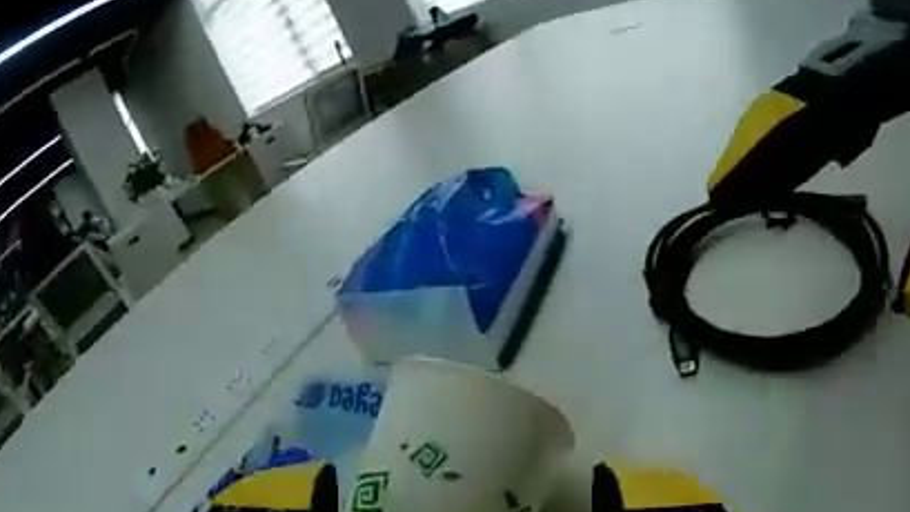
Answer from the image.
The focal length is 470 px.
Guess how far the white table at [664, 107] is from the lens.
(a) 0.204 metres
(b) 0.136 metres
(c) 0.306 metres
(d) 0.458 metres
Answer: (d)
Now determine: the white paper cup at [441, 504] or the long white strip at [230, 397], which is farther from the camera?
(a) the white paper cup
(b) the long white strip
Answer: (b)
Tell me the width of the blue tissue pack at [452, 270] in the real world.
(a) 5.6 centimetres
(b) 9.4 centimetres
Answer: (b)
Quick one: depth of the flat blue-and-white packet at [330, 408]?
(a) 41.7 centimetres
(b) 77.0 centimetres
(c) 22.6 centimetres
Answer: (c)
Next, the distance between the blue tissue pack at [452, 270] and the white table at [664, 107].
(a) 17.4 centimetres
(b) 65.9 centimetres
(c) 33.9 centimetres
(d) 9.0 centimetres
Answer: (c)
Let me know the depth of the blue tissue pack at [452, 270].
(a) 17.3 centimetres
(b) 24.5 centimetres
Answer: (b)
